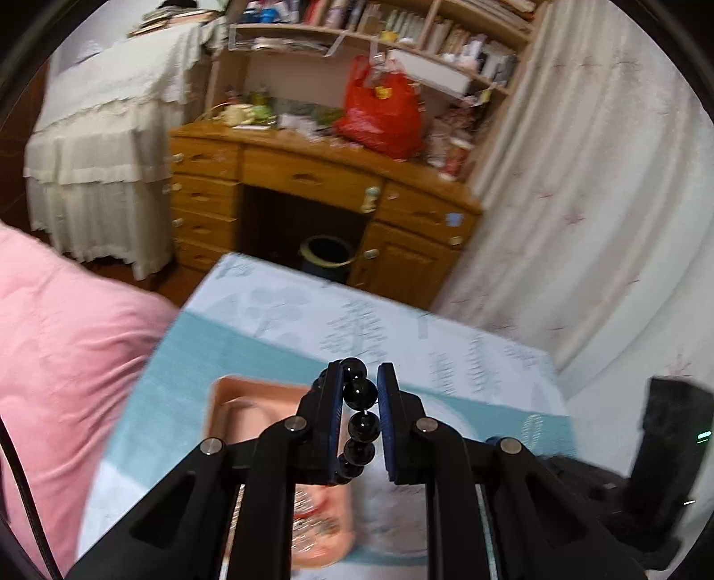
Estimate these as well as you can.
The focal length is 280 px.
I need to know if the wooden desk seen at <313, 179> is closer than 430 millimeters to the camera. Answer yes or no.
No

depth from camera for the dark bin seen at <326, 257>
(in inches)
49.4

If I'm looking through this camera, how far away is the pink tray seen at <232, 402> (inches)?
9.6

